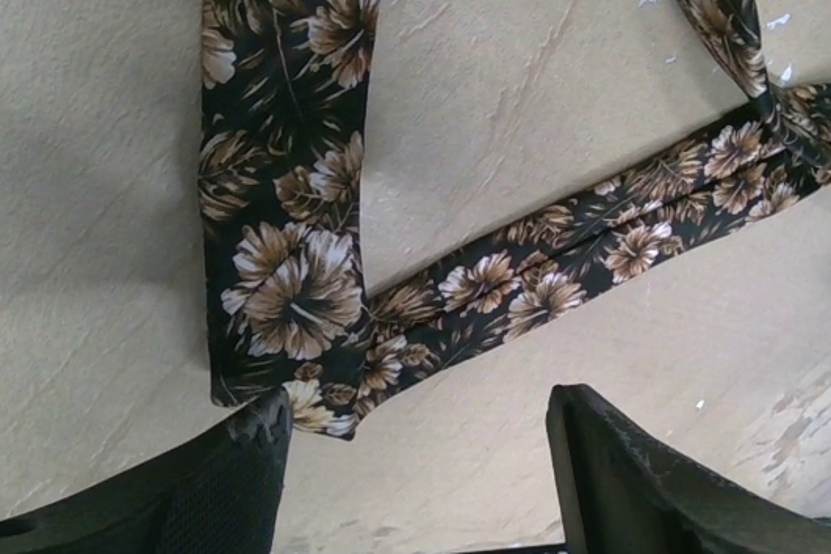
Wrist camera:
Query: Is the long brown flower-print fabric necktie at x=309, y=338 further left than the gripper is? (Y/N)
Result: Y
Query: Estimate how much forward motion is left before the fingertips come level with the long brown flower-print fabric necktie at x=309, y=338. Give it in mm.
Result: About 14 millimeters
